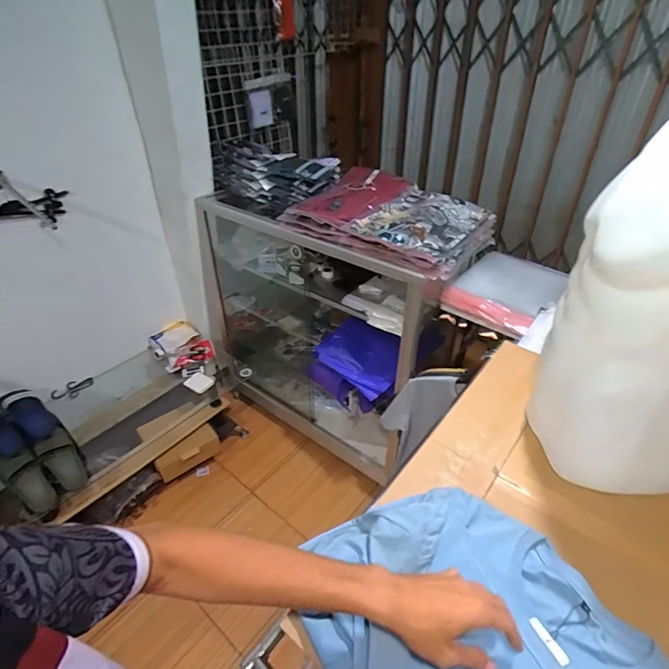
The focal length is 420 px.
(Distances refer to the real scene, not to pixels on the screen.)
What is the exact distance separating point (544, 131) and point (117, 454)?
7.711ft

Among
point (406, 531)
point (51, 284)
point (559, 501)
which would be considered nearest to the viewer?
point (406, 531)

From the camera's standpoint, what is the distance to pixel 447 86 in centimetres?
214.7

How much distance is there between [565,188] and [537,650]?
1.992 metres

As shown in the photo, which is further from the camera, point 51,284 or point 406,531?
point 51,284

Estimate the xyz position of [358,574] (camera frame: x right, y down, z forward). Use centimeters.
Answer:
(2.5, 25.2, 43.8)

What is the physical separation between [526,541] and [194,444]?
4.527 ft

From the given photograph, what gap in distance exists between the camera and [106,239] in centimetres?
157.3

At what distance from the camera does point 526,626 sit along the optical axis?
50.9 centimetres

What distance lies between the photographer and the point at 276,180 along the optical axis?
4.642 ft

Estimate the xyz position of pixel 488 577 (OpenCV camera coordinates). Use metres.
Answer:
(0.204, 0.323, 0.554)

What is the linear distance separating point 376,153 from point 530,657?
2.613 meters

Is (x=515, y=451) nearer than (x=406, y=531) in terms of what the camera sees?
No

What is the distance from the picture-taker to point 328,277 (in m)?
1.586

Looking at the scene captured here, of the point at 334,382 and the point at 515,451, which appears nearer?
the point at 515,451

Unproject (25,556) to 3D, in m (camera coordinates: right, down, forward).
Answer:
(-0.207, 0.148, 0.279)

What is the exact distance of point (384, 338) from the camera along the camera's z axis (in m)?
1.429

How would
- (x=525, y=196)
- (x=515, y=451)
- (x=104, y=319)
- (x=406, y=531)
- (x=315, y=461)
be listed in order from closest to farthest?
(x=406, y=531) < (x=515, y=451) < (x=104, y=319) < (x=315, y=461) < (x=525, y=196)

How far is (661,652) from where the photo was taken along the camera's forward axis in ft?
1.571

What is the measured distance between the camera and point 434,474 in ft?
2.270

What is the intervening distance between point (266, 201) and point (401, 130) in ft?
4.548

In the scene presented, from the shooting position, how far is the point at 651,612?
1.721ft

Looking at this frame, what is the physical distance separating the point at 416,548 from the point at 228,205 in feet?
4.745
